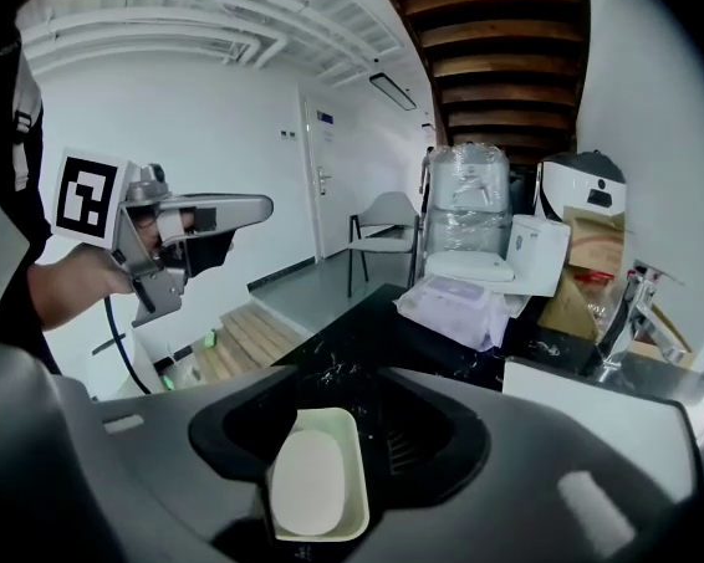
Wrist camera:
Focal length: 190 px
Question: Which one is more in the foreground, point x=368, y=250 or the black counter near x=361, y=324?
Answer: the black counter near x=361, y=324

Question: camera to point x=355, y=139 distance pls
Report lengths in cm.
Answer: 233.7 centimeters

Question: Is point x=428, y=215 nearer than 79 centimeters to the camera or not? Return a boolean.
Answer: false

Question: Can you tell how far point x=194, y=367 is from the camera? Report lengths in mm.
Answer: 1114 millimeters

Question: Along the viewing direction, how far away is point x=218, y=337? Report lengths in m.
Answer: 1.424 meters

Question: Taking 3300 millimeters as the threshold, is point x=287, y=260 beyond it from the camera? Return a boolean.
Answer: false

